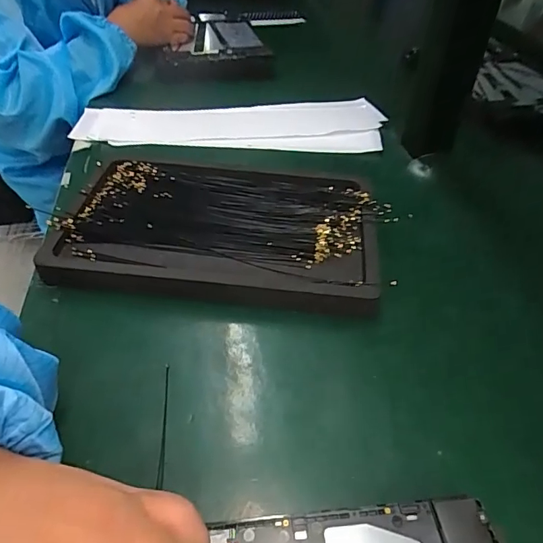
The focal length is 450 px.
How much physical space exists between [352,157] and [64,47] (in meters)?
0.415

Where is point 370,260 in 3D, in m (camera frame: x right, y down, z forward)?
(0.076, -0.009, 0.349)

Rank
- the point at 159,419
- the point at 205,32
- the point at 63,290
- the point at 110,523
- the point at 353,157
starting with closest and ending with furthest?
the point at 110,523 → the point at 159,419 → the point at 63,290 → the point at 353,157 → the point at 205,32

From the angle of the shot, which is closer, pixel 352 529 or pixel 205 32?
pixel 352 529

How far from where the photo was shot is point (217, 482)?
9.44 inches

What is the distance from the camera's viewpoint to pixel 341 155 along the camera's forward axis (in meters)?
0.472

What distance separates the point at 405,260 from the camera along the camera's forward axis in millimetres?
349

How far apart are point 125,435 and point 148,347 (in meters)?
0.060

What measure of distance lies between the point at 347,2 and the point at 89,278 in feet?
3.718

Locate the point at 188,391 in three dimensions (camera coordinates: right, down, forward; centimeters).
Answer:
(-5.0, 7.3, 27.4)

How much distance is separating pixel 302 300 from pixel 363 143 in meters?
0.240

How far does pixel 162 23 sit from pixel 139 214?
38.3cm

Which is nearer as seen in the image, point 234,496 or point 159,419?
point 234,496

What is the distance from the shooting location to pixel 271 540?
0.644 feet

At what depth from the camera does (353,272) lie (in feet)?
1.107

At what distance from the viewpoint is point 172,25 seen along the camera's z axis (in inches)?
24.71

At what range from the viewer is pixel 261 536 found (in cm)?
19.8

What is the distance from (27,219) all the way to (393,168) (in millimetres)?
1010

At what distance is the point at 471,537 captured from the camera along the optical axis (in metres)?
0.195

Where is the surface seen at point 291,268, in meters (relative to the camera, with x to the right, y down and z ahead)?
(0.015, -0.002, 0.337)

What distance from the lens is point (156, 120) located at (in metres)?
0.533

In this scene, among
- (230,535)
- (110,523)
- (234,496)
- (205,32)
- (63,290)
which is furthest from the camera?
(205,32)

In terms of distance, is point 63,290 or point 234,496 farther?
point 63,290
